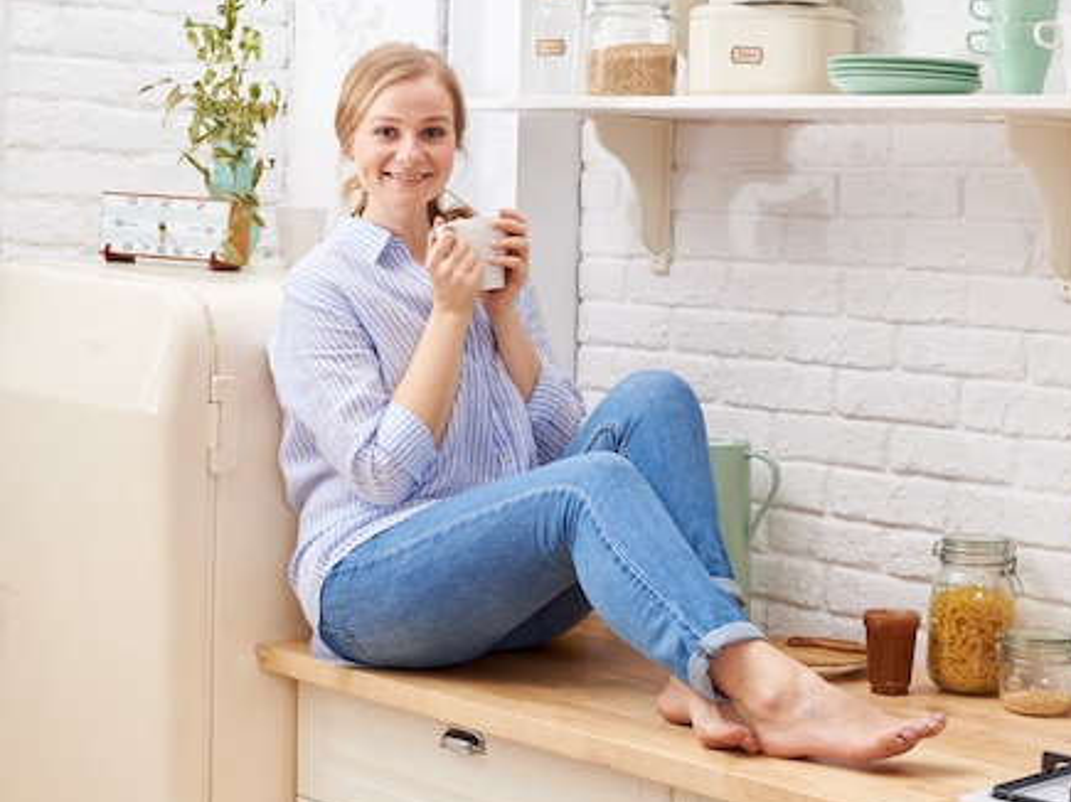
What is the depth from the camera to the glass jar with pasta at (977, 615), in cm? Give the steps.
Opposite edges: (979, 534), (962, 695)
Physical size parallel to the image plane ≈ 23.2 cm
Size in pixels = sqrt((979 - 962)^2 + (695 - 534)^2) = 162 px
Focal length ≈ 2110 px
Depth = focal length * physical size / size in pixels = 2110 * 23.2 / 162 = 302.2 cm
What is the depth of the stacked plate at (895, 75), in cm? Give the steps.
Opposite edges: (827, 75), (981, 75)
Physical size parallel to the image plane ≈ 21.2 cm
Size in pixels = 981 - 827 = 154 px
Depth = focal length * physical size / size in pixels = 2110 * 21.2 / 154 = 290.5 cm
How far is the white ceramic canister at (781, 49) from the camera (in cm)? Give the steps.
Opposite edges: (686, 47), (855, 47)
Physical size parallel to the image plane ≈ 25.3 cm
Size in pixels = 855 - 686 = 169 px
Depth = focal length * physical size / size in pixels = 2110 * 25.3 / 169 = 315.9 cm
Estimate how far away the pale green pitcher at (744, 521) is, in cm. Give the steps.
Opposite edges: (723, 440), (749, 602)
Physical size parallel to the image plane ≈ 26.1 cm
Size in pixels = sqrt((749 - 723)^2 + (602 - 440)^2) = 164 px
Depth = focal length * physical size / size in pixels = 2110 * 26.1 / 164 = 335.8 cm
